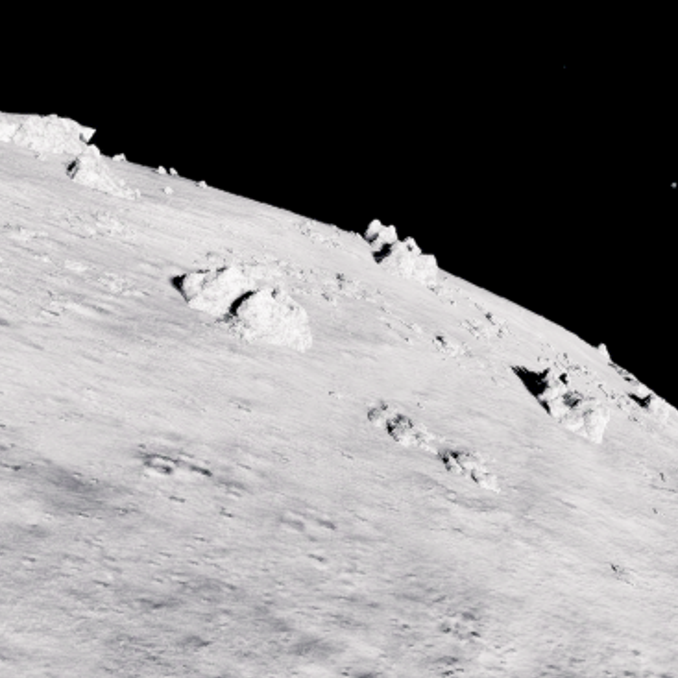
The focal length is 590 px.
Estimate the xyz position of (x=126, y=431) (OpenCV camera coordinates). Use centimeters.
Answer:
(-620, 268, 1929)

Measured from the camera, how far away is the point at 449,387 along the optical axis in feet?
122

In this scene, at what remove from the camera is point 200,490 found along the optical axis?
58.8 feet

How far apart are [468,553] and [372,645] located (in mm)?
7091

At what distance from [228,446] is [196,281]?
13384mm

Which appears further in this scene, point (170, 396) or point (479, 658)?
point (170, 396)

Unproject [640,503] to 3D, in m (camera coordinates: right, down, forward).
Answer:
(17.88, 9.71, 33.79)

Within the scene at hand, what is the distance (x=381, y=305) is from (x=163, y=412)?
26508 mm

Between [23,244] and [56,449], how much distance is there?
666 inches

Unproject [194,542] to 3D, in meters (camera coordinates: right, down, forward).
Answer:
(-3.39, 4.94, 15.84)

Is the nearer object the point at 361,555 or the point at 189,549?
the point at 189,549

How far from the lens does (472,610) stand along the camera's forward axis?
17.9 meters

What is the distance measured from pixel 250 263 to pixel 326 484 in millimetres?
23825

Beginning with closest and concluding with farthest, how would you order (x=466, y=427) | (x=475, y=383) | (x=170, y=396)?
1. (x=170, y=396)
2. (x=466, y=427)
3. (x=475, y=383)

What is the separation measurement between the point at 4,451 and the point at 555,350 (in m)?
56.9

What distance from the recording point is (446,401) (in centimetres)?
3455

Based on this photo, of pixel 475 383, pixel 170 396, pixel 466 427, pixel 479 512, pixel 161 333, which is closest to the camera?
pixel 170 396

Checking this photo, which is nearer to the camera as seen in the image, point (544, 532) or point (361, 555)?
point (361, 555)

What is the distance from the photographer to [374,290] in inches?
1907

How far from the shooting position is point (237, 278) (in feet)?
105

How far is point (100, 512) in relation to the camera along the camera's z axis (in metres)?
15.5

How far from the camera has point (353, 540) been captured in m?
18.7

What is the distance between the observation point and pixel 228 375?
85.0 ft
